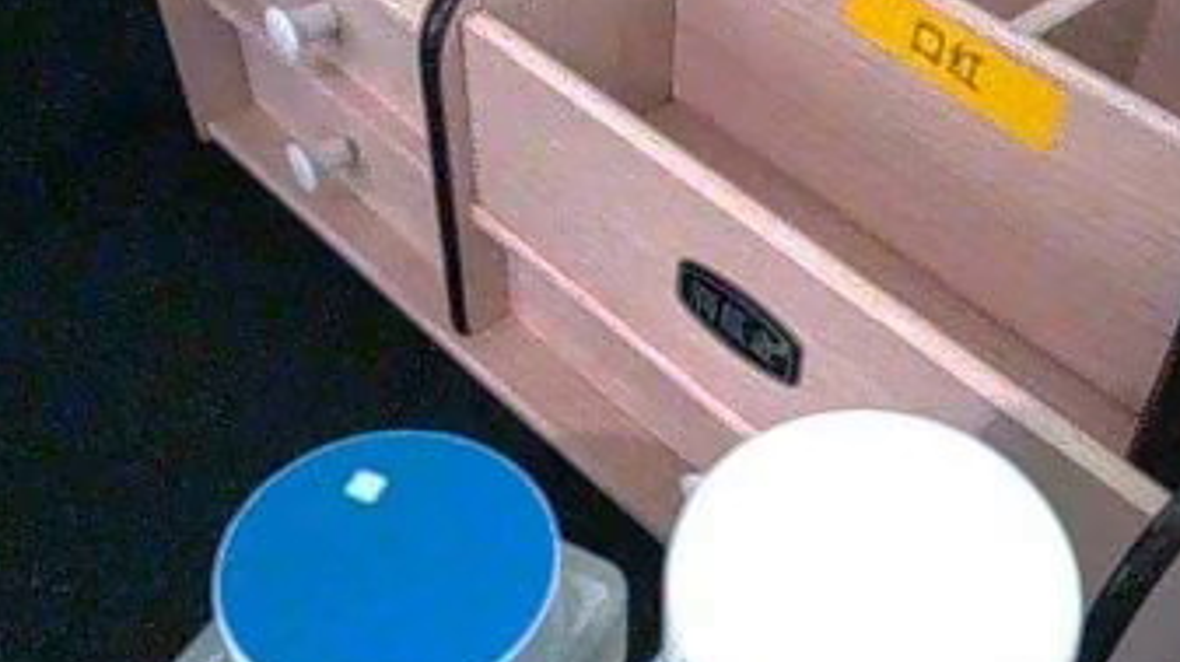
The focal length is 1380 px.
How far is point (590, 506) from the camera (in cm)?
29.5
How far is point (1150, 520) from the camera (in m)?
0.190
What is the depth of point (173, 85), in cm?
37.9
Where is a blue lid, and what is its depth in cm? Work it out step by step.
Location: (393, 565)
Edges: (215, 569), (554, 569)
Apparent span = 554 − 215 = 339 px
Actual span ≈ 5.2 cm
Depth = focal length × actual span ÷ apparent span = 1380 × 5.2 ÷ 339 = 21.2 cm
